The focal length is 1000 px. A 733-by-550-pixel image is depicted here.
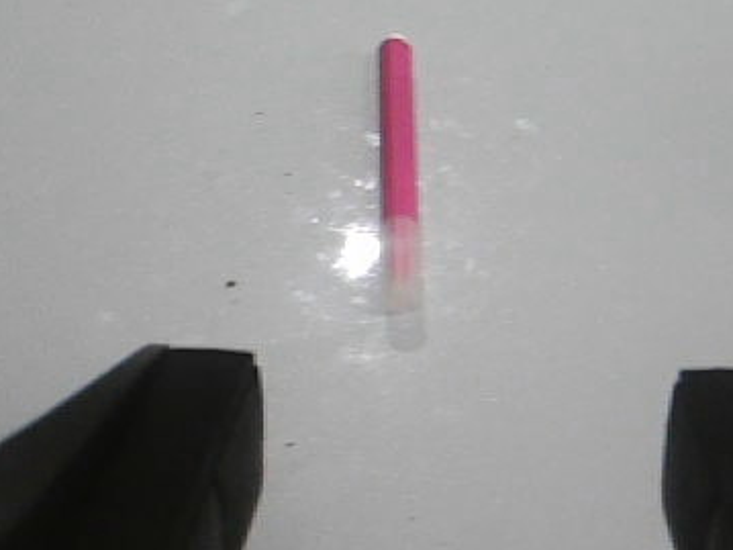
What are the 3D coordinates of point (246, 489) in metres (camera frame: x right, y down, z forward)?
(-0.013, 0.023, 0.111)

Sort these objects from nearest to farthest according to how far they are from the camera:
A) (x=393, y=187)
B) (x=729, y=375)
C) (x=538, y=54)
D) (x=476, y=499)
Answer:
(x=729, y=375) < (x=476, y=499) < (x=393, y=187) < (x=538, y=54)

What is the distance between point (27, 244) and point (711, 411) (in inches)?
14.05

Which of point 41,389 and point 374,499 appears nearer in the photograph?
point 374,499

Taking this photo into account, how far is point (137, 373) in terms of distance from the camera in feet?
0.353

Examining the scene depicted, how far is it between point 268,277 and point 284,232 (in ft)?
0.069

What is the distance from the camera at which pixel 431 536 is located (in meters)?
0.344

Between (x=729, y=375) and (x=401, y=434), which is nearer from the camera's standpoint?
(x=729, y=375)

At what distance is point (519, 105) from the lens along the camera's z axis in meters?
0.429

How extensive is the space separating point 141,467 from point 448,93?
357mm

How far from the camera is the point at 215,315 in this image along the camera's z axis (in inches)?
15.45

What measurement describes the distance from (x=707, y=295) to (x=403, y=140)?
0.137 m

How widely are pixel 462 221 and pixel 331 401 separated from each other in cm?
8.9

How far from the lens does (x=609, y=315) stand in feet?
1.236

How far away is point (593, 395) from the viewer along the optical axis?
0.362m

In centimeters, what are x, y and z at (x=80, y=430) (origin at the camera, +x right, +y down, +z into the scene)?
(-2.5, 1.4, 9.6)

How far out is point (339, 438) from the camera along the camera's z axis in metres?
0.364

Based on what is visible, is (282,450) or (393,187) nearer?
(282,450)

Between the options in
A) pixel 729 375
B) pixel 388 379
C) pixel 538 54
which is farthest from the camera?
pixel 538 54

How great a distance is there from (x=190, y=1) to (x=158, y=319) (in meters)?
0.166

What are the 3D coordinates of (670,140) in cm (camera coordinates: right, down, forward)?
(12.9, -5.7, 41.3)

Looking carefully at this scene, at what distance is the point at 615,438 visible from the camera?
35.4 centimetres

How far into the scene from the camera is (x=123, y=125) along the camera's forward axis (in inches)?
17.40
